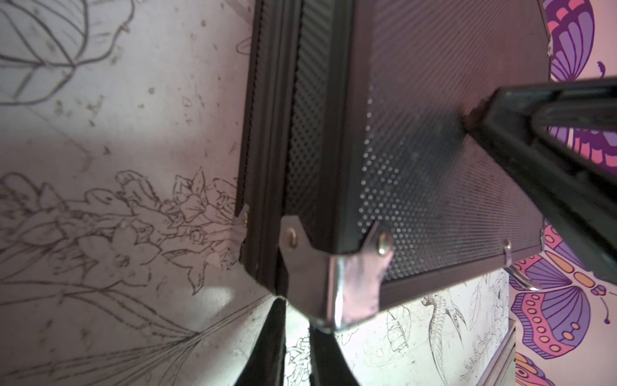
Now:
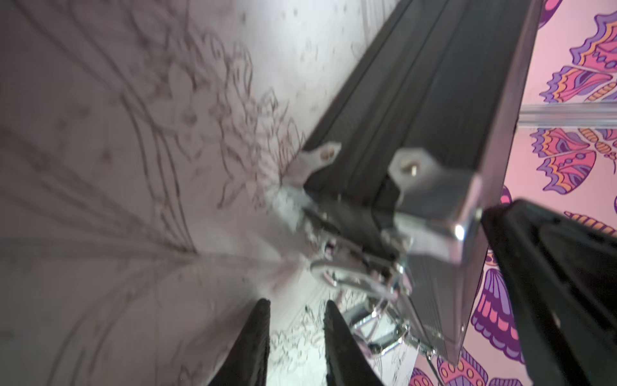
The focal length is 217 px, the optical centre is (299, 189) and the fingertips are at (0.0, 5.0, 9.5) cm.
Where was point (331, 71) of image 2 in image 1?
[229, 99]
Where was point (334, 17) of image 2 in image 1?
[195, 46]
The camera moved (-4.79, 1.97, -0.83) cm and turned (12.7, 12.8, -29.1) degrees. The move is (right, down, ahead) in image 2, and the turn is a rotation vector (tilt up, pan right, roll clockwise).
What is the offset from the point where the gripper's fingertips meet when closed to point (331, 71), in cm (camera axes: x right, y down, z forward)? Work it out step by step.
Match in image 1: (229, 99)
Lens distortion: small
With the camera's turn undone = (229, 99) rotated by (-12.7, -12.8, 29.1) degrees = (224, 111)
Disparity in x = 224 - 331 = -107 px
Pixels from centre = 224 - 299 = -75 px
Depth = (focal length * move right - pixels from centre * move ahead) / disparity = (217 * (-4.79) - (-75) * (-0.83)) / (-107) = (-1039.43 - 62.25) / (-107) = -1101.68 / (-107) = 10.3 cm
Right of the camera ~ 1.5 cm
Down from the camera ~ -5.2 cm
From the fingertips = (right, down, depth) - fingertips = (1.5, -5.2, 10.3) - (0.0, 5.0, 9.5) = (1.5, -10.2, 0.8) cm
Between the fingers? no
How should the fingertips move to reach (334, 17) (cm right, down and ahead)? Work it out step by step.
Match in image 1: (195, 46)
Lens distortion: small
With the camera's turn undone = (195, 46) rotated by (-12.7, -12.8, 29.1) degrees = (222, 55)
Disparity in x = 222 - 334 = -112 px
Pixels from centre = 222 - 299 = -77 px
Depth = (focal length * move right - pixels from centre * move ahead) / disparity = (217 * (-4.79) - (-77) * (-0.83)) / (-112) = (-1039.43 - 63.91) / (-112) = -1103.34 / (-112) = 9.9 cm
Right of the camera ~ 1.6 cm
Down from the camera ~ -7.4 cm
From the fingertips = (right, down, depth) - fingertips = (1.6, -7.4, 9.9) - (0.0, 5.0, 9.5) = (1.6, -12.4, 0.4) cm
Between the fingers? no
